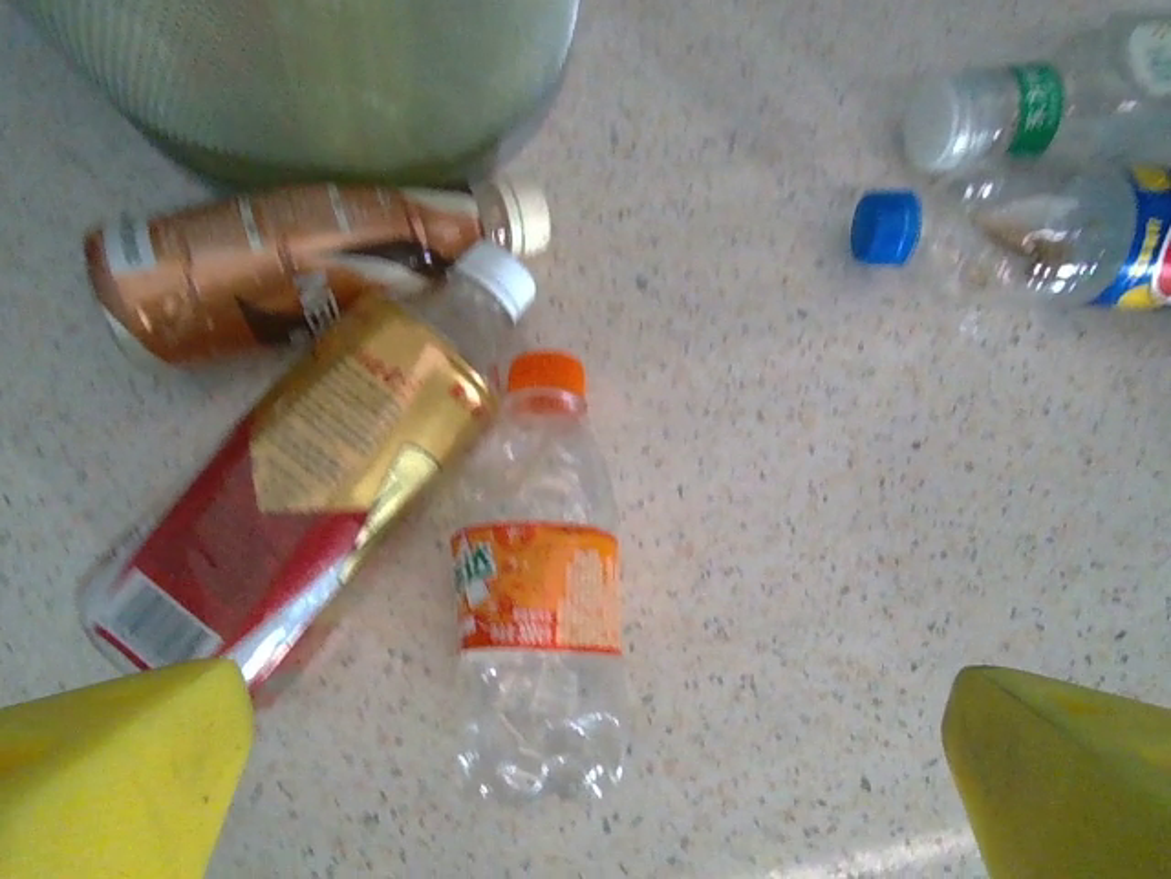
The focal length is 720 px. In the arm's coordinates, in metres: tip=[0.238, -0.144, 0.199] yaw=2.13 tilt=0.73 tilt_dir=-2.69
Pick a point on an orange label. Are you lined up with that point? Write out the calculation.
Orange label: pixel (535, 581)
Where the gripper would land if it went straight down: (557, 654)
Gap right in the image ~ -0.007 m
Gap up in the image ~ 0.022 m
Image right, in the arm's axes = (cos(yaw), sin(yaw)) = (cos(2.13), sin(2.13)) = (-0.531, 0.848)
Image up, in the arm's axes = (-sin(yaw), cos(yaw)) = (-0.848, -0.531)
Move = gap right * image right + gap up * image up = -0.007 * (-0.531, 0.848) + 0.022 * (-0.848, -0.531) = (-0.015, -0.018) m
Target = tip + move = (0.238, -0.144) + (-0.015, -0.018) = (0.223, -0.162) m
Distance to move = sqrt((-0.015)**2 + (-0.018)**2) = 0.023 m
Lined up (within 0.02 m)? 0.023 >= 0.02, so no
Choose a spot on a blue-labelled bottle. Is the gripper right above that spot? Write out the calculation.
Blue-labelled bottle: pixel (1058, 233)
Where the gripper would land if it went straight down: (557, 654)
Gap right in the image ~ 0.201 m
Gap up in the image ~ 0.163 m
Image right, in the arm's axes = (cos(yaw), sin(yaw)) = (cos(2.13), sin(2.13)) = (-0.531, 0.848)
Image up, in the arm's axes = (-sin(yaw), cos(yaw)) = (-0.848, -0.531)
Move = gap right * image right + gap up * image up = 0.201 * (-0.531, 0.848) + 0.163 * (-0.848, -0.531) = (-0.245, 0.084) m
Target = tip + move = (0.238, -0.144) + (-0.245, 0.084) = (-0.007, -0.060) m
Distance to move = sqrt((-0.245)**2 + 0.084**2) = 0.259 m
Lined up (within 0.02 m)? 0.259 >= 0.02, so no
